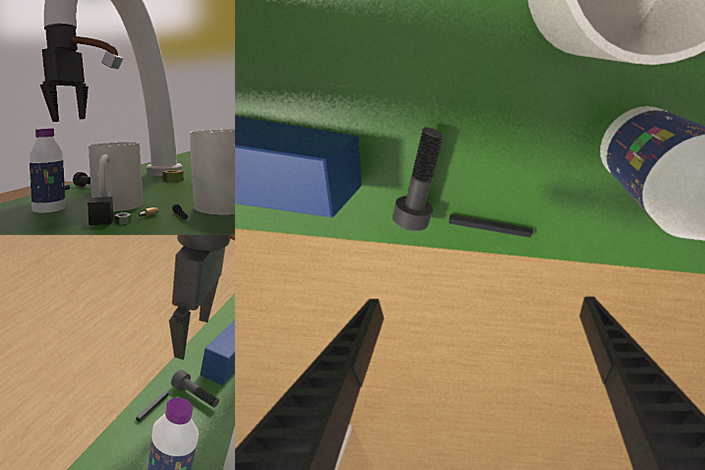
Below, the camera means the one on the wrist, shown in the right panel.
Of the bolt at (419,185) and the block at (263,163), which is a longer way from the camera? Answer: The bolt
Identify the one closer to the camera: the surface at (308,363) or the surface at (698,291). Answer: The surface at (698,291)
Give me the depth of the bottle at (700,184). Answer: Approximately 133mm
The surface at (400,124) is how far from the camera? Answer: Approximately 229mm
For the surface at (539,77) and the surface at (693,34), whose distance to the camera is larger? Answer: The surface at (539,77)
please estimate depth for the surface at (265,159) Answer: Approximately 190mm
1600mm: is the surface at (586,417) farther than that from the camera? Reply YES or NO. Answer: YES
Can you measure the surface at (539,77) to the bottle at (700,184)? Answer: Approximately 126mm
